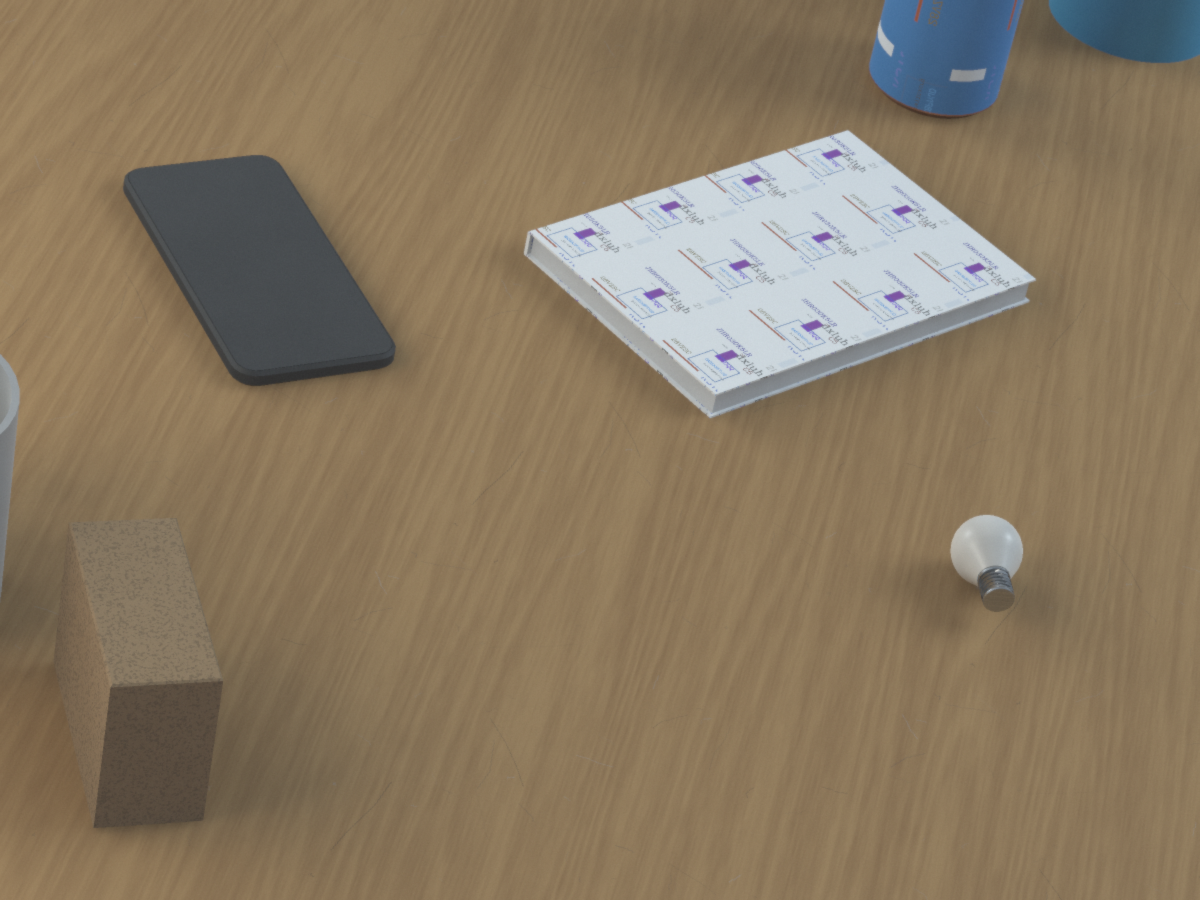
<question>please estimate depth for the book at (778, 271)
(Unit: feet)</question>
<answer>5.8 feet.</answer>
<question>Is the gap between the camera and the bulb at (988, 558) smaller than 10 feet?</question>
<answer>Yep.</answer>
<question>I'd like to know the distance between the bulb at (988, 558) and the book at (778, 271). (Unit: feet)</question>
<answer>0.7 feet.</answer>
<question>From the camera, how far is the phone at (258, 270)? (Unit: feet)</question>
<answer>5.6 feet.</answer>
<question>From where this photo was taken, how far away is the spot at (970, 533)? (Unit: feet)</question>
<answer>5.3 feet.</answer>
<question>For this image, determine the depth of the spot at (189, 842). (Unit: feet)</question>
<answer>4.7 feet.</answer>
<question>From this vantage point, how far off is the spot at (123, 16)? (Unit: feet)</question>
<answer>6.1 feet.</answer>
